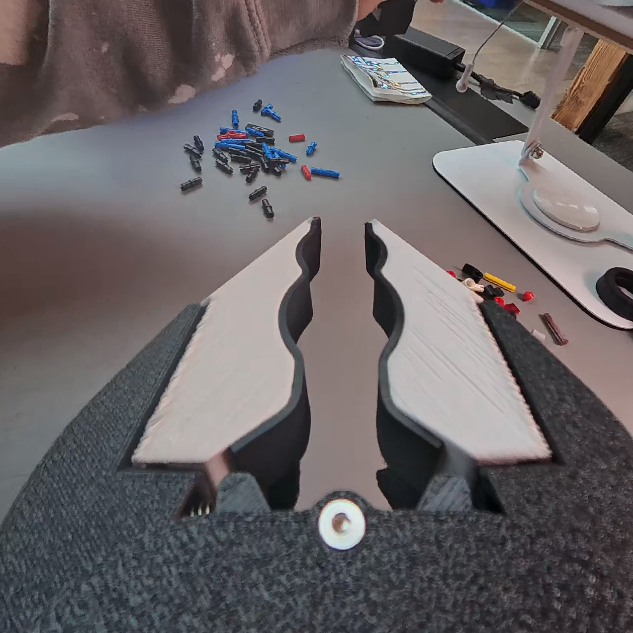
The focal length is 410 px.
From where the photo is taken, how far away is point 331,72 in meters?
0.453

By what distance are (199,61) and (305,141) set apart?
0.180m

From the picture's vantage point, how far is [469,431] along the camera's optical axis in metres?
0.069

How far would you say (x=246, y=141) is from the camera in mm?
330

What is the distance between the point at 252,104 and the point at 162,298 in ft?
0.801

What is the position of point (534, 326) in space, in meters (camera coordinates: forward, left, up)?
(0.267, -0.148, -0.005)

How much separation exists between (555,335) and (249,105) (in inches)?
12.99

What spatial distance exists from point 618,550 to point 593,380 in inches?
9.24

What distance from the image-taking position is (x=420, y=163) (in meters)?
0.365

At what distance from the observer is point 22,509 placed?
6.4 cm

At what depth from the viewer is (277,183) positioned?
1.018ft

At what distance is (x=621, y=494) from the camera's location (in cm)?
6.0

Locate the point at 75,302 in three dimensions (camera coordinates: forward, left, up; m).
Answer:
(0.222, 0.125, 0.009)

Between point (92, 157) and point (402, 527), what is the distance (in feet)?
1.064

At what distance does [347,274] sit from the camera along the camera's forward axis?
26.6cm

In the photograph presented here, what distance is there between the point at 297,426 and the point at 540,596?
0.134ft

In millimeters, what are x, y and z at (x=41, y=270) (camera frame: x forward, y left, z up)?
(230, 149, 27)

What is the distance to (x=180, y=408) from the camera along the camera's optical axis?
7.5cm
